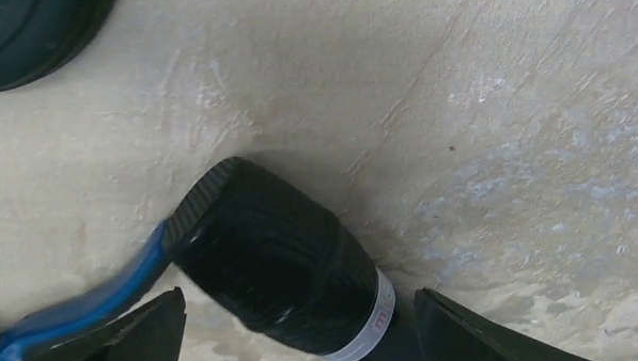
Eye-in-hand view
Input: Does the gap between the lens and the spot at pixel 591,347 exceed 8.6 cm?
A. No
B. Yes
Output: B
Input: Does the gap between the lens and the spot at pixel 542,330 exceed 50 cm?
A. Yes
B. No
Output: B
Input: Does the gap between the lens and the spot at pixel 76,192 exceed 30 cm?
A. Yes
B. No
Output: B
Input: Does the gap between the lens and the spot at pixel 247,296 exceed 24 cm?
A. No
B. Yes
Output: A
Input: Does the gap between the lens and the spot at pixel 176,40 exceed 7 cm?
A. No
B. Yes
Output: B
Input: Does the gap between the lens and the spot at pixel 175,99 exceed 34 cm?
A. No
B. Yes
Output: A
